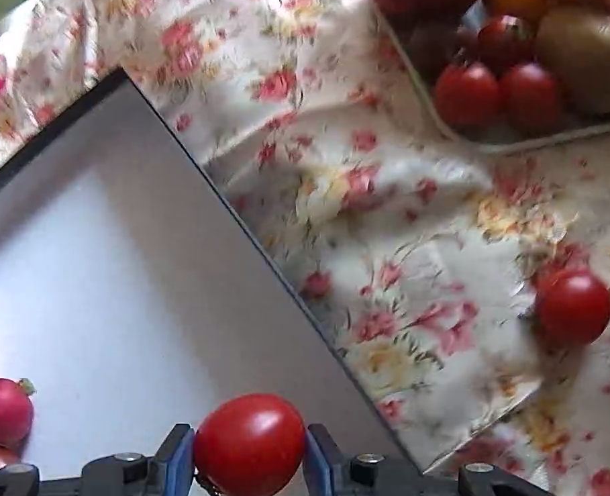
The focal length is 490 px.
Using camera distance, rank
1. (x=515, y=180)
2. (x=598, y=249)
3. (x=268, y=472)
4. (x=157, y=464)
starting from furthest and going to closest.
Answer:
(x=515, y=180) → (x=598, y=249) → (x=268, y=472) → (x=157, y=464)

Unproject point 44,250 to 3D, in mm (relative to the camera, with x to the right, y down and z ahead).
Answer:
(-163, -2, 287)

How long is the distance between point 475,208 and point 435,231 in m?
0.022

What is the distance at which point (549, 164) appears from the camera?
0.723 ft

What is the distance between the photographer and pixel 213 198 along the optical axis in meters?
0.267

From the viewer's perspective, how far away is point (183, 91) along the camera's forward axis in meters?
0.306

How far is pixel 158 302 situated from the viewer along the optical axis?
249 mm

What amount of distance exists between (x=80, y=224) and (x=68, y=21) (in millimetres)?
296

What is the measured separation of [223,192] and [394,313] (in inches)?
4.60

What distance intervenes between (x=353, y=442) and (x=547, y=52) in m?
0.204

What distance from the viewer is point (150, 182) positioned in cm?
28.5

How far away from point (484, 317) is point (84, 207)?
0.239 metres

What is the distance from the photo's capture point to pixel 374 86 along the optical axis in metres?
0.246

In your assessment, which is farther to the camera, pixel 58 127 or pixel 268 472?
pixel 58 127

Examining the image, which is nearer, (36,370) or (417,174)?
(417,174)

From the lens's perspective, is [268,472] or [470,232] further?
[470,232]

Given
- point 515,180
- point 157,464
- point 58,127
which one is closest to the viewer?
point 157,464

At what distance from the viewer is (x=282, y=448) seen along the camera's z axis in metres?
0.116

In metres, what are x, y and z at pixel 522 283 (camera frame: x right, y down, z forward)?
(0.090, 0.012, 0.194)

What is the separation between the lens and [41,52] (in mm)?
438

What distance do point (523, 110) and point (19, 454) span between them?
31.6 cm

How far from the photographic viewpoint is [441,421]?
185mm

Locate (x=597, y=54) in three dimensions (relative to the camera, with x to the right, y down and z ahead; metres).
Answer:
(0.140, -0.096, 0.198)
